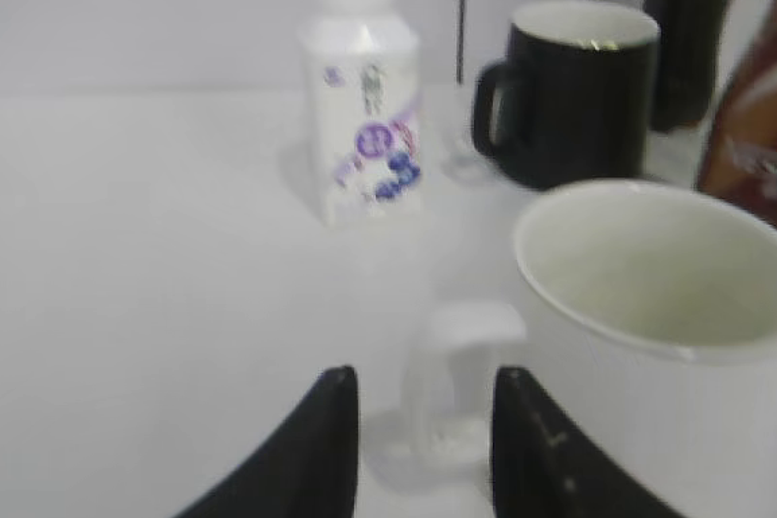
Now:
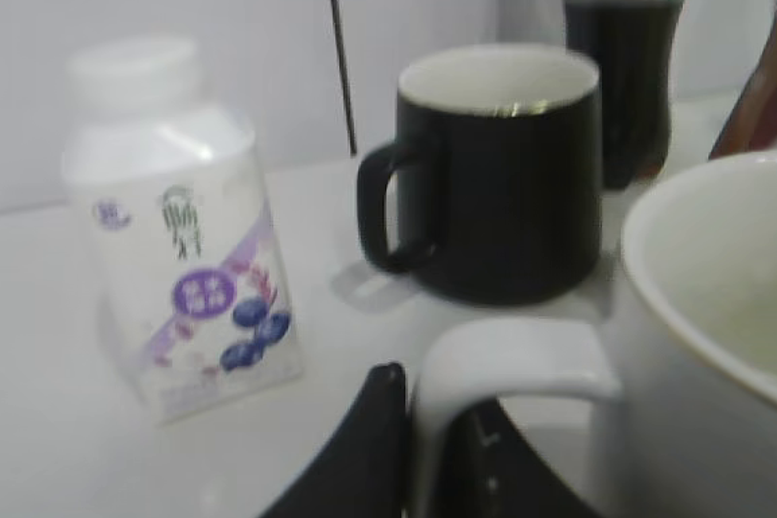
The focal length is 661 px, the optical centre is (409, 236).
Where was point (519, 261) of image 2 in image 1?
[581, 158]
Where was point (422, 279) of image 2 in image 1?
[506, 170]
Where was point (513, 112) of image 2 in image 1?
[593, 47]
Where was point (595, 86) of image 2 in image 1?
[657, 37]
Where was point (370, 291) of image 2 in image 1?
[468, 175]
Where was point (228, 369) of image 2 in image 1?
[377, 198]
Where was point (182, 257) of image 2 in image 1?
[367, 112]
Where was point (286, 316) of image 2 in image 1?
[417, 169]
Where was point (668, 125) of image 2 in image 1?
[715, 82]
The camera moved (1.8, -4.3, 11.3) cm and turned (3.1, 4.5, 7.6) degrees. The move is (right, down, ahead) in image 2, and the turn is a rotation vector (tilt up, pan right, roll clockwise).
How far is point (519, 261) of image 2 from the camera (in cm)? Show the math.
Same point in image 1: (581, 158)
Lens distortion: small
Corrected for the turn = (581, 158) rotated by (-3.1, -4.5, -7.6) degrees = (517, 177)
Parallax in y = 177 − 261 = -84 px
Pixels from centre = 177 − 236 = -59 px
Depth = (focal length × move down − pixels from centre × move ahead) ÷ parallax = (661 × (-4.3) − (-59) × 11.3) ÷ (-84) = (-2842.3 − (-666.7)) ÷ (-84) = -2175.6 ÷ (-84) = 25.9 cm
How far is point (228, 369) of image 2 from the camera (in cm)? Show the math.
Same point in image 1: (377, 198)
Lens distortion: small
Corrected for the turn = (377, 198) rotated by (-3.1, -4.5, -7.6) degrees = (322, 242)
Parallax in y = 242 − 369 = -127 px
Pixels from centre = 242 − 236 = 6 px
Depth = (focal length × move down − pixels from centre × move ahead) ÷ parallax = (661 × (-4.3) − 6 × 11.3) ÷ (-127) = (-2842.3 − 67.8) ÷ (-127) = -2910.1 ÷ (-127) = 22.9 cm
